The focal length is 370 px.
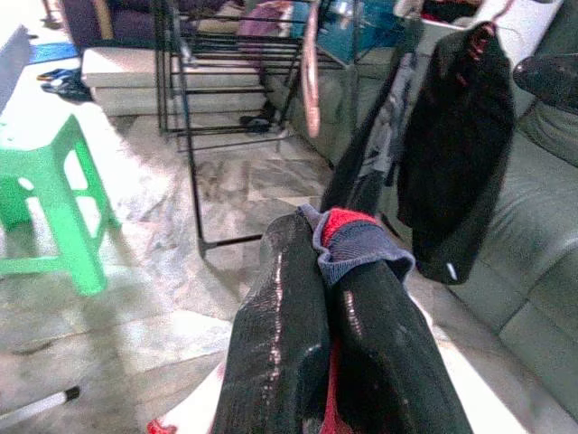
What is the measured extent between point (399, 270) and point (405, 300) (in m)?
0.010

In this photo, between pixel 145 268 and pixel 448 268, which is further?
pixel 145 268

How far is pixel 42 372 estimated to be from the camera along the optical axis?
0.778 meters

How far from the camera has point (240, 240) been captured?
1.106 m

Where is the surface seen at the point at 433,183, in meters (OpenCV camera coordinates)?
(0.279, -0.064, 0.722)

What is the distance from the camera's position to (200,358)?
83.8 cm

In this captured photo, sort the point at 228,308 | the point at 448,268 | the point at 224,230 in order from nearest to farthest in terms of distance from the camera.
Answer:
the point at 448,268 → the point at 228,308 → the point at 224,230

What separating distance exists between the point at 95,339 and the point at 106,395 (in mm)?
142

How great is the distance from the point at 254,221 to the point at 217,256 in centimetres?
20.8

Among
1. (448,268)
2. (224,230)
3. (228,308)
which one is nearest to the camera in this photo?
(448,268)

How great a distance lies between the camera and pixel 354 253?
71 millimetres

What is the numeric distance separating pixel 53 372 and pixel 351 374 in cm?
94.3

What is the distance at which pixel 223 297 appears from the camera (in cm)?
97.4

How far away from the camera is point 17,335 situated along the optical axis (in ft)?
2.722

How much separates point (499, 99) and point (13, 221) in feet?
4.181

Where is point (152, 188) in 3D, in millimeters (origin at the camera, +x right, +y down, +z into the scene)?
(-502, -97, 1303)

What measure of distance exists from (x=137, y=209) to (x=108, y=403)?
631mm

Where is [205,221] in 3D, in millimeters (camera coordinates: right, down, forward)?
(-288, 21, 1207)

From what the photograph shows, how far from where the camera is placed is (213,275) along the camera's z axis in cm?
103.0

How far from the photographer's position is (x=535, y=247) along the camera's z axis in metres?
0.761

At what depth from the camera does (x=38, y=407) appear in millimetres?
698

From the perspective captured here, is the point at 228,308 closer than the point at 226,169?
Yes

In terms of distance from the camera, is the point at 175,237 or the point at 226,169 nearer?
the point at 175,237
